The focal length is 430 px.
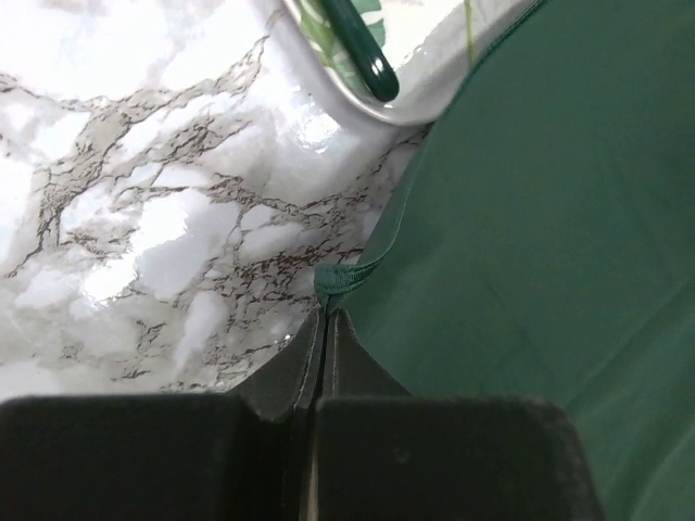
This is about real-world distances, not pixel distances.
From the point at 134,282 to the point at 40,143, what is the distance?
2.74 inches

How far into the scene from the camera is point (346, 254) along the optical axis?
229mm

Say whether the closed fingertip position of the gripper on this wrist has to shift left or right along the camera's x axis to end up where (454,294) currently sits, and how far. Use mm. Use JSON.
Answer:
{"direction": "right", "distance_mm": 65}

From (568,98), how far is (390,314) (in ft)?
0.525

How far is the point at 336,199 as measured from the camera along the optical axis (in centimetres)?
22.2

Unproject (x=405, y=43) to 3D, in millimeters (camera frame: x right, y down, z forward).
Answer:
(28, -113, 216)

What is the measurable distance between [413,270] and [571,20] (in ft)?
0.551

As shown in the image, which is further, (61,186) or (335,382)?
(61,186)

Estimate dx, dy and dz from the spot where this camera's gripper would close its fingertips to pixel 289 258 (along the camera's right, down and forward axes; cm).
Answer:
(-2.5, -2.2, 7.0)

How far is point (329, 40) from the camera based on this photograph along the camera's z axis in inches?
7.89

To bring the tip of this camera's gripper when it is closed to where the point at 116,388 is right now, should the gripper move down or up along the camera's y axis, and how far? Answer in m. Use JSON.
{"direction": "down", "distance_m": 0.040}

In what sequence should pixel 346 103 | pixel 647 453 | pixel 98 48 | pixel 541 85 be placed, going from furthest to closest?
pixel 647 453, pixel 541 85, pixel 346 103, pixel 98 48

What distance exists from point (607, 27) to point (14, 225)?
0.321 m

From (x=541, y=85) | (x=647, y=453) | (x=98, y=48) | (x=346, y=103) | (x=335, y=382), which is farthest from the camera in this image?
(x=647, y=453)

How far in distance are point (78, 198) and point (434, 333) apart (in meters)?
0.189

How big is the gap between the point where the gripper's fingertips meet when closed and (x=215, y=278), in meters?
0.086

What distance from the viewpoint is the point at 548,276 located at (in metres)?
0.247

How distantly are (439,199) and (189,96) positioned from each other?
0.136 m

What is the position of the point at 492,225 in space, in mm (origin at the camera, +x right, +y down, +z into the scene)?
(81, -23, 241)

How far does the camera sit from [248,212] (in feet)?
0.687

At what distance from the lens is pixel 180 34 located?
0.188 m

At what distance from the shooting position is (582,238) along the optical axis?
0.250 m

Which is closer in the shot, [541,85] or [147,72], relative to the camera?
[147,72]

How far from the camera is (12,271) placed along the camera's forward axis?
182mm

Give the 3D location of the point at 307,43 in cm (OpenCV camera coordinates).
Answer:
(-2.0, -10.6, 20.3)

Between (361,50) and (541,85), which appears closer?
(361,50)

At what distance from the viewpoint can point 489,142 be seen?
0.236 meters
